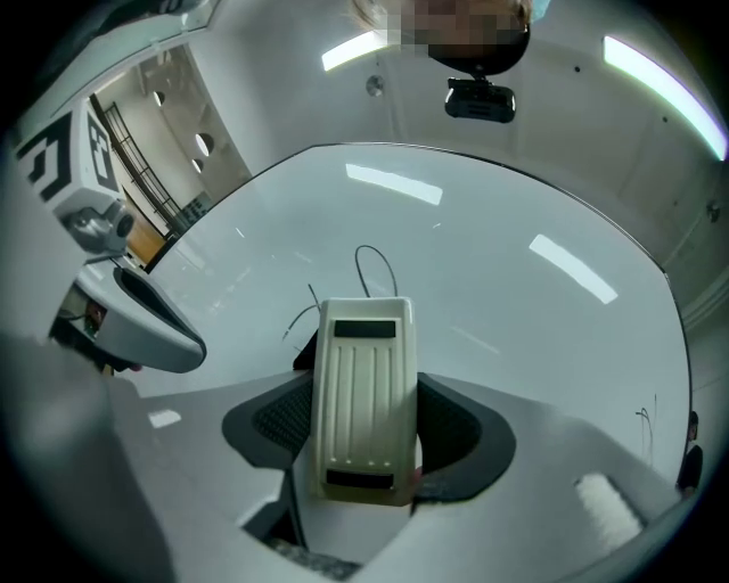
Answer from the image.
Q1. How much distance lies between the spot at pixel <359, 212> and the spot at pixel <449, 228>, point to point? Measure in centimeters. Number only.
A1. 12.4

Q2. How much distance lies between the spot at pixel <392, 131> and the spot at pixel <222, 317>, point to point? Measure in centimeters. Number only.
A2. 216.0

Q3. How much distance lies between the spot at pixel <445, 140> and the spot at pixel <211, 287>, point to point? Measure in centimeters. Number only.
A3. 201.9

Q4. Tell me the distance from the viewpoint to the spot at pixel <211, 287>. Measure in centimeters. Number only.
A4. 19.7

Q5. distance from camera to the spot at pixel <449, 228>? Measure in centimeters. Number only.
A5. 19.1

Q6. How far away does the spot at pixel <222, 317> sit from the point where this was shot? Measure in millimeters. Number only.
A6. 161

